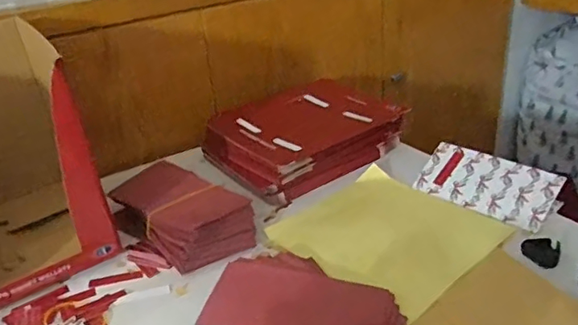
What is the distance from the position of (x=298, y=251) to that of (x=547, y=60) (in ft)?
3.535

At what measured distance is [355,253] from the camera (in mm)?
632

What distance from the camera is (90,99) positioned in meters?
0.780

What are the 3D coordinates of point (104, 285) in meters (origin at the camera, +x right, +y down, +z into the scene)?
(-0.209, 0.139, 0.590)

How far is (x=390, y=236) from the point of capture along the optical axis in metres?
0.654

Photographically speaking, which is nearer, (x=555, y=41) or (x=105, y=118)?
(x=105, y=118)

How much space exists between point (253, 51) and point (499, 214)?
50.9 cm

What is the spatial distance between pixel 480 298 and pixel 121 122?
22.80 inches

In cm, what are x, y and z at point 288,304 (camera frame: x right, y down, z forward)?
(0.0, 14.5, 53.3)

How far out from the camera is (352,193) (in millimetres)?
719

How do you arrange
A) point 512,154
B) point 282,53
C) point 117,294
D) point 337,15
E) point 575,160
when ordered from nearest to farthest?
point 117,294, point 282,53, point 337,15, point 575,160, point 512,154

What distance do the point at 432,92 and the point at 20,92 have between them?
1135 mm

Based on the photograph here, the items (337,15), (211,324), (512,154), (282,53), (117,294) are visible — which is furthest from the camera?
(512,154)

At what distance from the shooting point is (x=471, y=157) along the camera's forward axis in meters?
0.721

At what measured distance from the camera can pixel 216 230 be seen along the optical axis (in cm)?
60.6

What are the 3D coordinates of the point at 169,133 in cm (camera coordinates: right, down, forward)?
(-20.3, -4.9, 88.7)

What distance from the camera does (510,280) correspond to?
544mm

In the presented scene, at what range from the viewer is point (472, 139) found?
155.9 centimetres

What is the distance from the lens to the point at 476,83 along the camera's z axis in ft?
4.855

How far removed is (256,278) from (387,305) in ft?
0.465

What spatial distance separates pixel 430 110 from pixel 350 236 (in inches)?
38.22

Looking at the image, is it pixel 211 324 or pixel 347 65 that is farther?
pixel 347 65

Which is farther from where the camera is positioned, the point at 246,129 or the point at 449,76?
the point at 449,76
